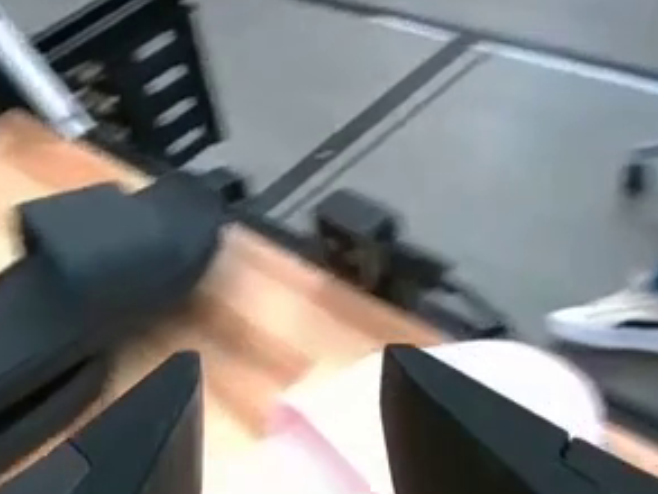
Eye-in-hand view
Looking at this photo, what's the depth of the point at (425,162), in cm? That's 194 centimetres.
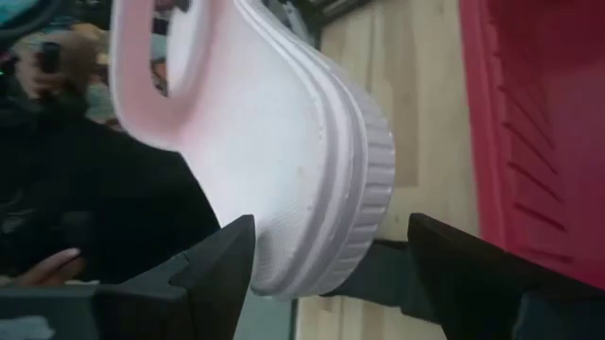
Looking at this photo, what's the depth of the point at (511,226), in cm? That's 22 centimetres.
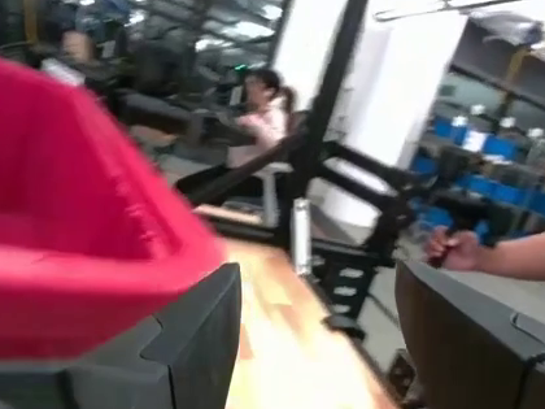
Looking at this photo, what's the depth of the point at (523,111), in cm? That's 552 centimetres.
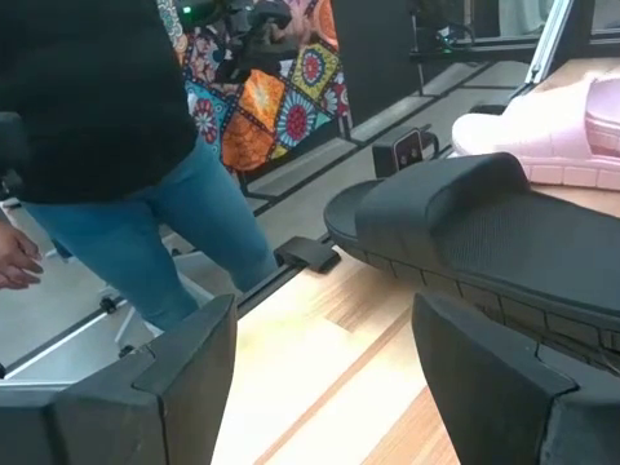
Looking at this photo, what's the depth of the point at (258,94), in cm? That's 226 centimetres.
